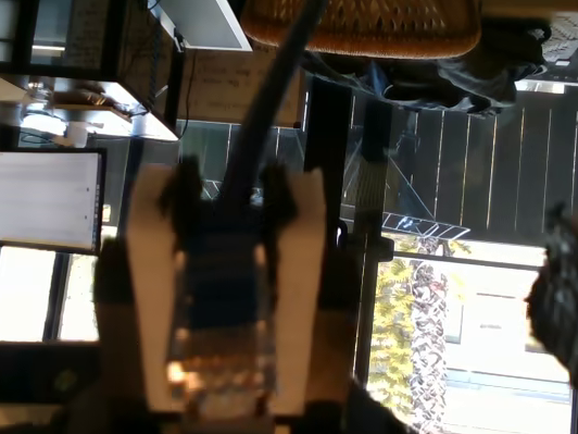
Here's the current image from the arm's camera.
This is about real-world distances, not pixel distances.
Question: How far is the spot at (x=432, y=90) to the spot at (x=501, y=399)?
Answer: Roughly 184 cm.

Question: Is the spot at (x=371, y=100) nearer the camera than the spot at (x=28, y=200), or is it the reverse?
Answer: Pretty sure it's the spot at (x=28, y=200).

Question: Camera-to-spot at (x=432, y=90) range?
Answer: It's about 196 cm away.

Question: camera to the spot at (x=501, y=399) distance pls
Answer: 319 cm or so.

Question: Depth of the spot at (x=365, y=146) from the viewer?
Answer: 280 cm or so.

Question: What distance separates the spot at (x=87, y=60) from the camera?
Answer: Looks like 241 cm.

